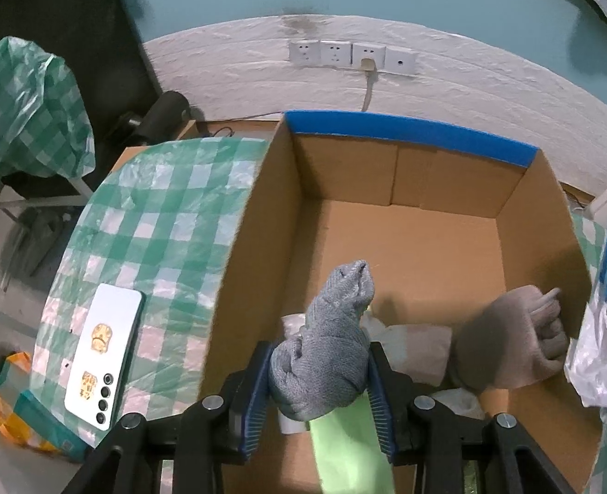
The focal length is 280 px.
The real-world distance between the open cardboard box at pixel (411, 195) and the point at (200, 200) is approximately 23.9 cm.
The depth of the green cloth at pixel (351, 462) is 16.6 cm.
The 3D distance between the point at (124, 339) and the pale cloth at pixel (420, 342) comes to 28.0 cm.
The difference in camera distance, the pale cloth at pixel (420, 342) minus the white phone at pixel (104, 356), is -5.4 cm.
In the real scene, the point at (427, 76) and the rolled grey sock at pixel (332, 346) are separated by 79.4 cm, point to point.
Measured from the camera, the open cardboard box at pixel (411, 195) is 26.9 cm away.
